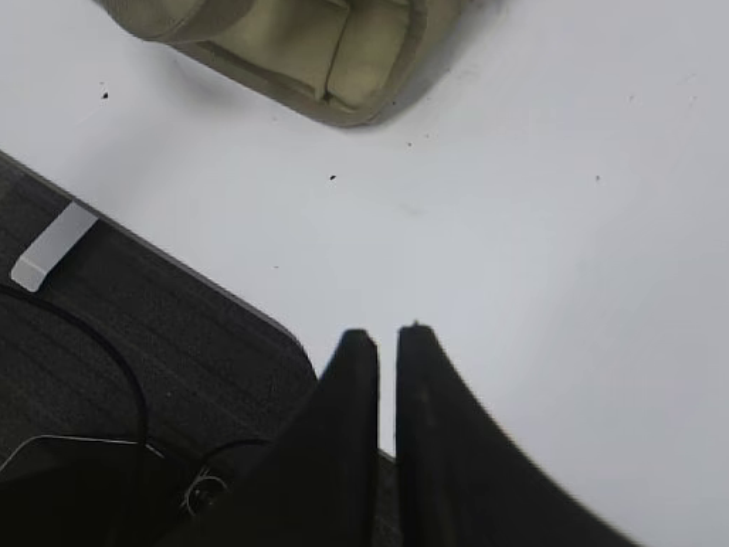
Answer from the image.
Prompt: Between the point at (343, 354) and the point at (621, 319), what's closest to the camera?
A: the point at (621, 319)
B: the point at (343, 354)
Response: B: the point at (343, 354)

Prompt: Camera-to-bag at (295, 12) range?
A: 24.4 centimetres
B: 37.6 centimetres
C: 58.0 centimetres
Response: B: 37.6 centimetres

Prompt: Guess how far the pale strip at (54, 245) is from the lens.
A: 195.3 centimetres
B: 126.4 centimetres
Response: B: 126.4 centimetres

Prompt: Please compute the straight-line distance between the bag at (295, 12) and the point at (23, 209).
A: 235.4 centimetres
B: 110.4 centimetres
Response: B: 110.4 centimetres

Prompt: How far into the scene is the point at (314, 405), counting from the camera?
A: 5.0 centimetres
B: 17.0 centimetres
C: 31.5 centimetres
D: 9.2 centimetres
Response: D: 9.2 centimetres

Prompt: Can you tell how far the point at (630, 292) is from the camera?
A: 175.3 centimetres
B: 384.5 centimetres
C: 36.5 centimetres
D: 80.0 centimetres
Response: C: 36.5 centimetres

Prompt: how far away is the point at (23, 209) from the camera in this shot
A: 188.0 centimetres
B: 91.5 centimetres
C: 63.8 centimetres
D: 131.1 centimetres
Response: D: 131.1 centimetres

